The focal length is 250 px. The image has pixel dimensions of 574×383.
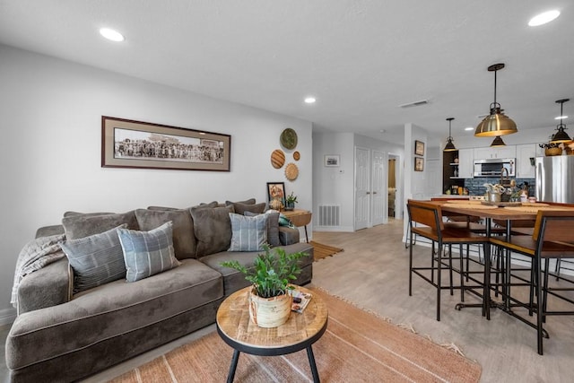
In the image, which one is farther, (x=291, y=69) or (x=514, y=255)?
(x=514, y=255)

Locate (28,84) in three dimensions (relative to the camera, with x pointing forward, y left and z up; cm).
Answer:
(230, 235, 97)

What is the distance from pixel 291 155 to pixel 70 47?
126 inches

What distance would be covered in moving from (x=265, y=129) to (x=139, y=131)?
6.24 feet

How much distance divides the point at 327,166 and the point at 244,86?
3503 millimetres

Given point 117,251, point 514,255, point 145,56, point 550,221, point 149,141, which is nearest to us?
point 550,221

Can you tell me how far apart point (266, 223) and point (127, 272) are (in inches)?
55.9

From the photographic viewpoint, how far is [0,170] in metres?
2.19

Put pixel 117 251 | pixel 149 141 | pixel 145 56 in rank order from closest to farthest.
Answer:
1. pixel 117 251
2. pixel 145 56
3. pixel 149 141

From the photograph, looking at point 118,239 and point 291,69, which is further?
point 291,69

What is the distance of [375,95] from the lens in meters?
3.41

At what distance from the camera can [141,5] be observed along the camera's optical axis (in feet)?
5.51

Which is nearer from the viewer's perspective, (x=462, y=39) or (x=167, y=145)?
(x=462, y=39)

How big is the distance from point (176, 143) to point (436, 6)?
2.91m

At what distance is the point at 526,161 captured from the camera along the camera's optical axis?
213 inches

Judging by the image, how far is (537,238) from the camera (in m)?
1.73

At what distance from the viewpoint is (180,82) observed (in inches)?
118

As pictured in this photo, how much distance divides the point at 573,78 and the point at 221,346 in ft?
14.5

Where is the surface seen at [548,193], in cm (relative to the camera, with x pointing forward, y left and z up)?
(458, -473, -3)

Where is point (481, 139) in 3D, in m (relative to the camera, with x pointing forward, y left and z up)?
(5.99, -4.59, 1.23)

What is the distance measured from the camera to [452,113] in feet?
13.9

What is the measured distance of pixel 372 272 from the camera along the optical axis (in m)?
3.40

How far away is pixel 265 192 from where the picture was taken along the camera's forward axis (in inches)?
167
